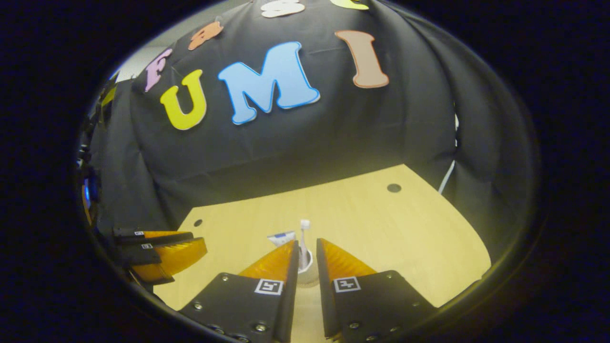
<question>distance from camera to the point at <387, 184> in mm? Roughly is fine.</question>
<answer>approx. 514 mm</answer>
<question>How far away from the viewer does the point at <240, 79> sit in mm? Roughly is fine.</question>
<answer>approx. 394 mm</answer>
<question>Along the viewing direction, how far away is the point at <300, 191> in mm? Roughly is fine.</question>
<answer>approx. 626 mm</answer>
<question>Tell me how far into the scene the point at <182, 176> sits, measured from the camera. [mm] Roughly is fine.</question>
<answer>approx. 599 mm</answer>
